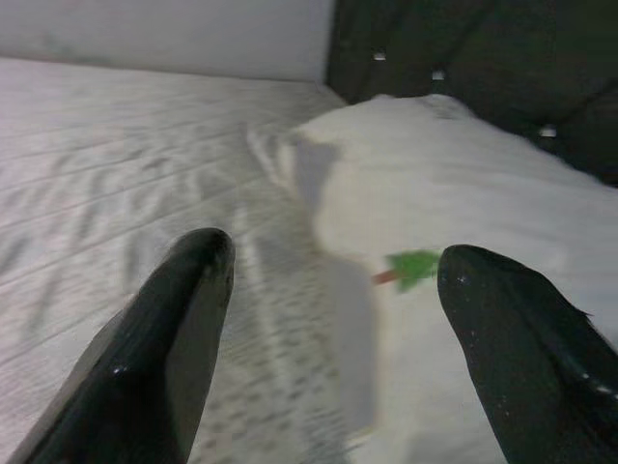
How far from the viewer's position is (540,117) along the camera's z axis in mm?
522

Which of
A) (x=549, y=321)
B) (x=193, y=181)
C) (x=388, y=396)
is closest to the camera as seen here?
(x=549, y=321)

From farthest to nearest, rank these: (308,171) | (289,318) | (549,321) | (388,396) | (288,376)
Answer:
(308,171) → (289,318) → (288,376) → (388,396) → (549,321)

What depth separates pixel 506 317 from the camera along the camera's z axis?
0.072m

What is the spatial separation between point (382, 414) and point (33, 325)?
1.011ft

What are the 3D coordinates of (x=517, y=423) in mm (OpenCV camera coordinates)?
(37, 34, 71)

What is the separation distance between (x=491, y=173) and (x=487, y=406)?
31.9 cm

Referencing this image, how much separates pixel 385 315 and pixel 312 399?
0.327 ft

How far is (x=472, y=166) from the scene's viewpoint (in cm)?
37.0

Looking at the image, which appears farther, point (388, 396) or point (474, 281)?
point (388, 396)

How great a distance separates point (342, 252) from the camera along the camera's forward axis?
36.7 centimetres

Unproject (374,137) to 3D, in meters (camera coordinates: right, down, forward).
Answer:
(0.070, -0.111, 0.459)

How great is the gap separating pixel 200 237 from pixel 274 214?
489 mm

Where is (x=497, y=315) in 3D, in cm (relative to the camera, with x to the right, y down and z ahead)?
(3.5, 1.6, 7.5)

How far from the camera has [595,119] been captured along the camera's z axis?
45.3cm

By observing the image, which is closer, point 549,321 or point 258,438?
point 549,321

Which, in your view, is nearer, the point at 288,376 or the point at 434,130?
the point at 288,376

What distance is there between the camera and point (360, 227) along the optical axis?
36.6 cm

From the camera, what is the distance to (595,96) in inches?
17.78

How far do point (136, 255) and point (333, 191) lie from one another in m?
0.236

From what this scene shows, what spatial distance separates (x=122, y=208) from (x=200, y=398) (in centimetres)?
51.2

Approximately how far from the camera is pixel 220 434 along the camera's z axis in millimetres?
287

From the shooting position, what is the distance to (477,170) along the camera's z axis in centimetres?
36.5
